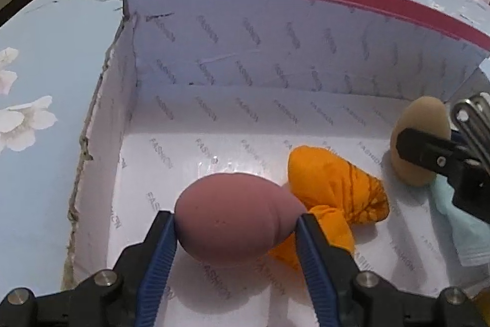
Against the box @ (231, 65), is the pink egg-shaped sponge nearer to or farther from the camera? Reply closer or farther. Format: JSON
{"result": "closer"}
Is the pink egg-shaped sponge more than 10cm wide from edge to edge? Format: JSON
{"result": false}
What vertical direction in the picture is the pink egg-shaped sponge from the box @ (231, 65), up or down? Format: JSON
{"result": "down"}
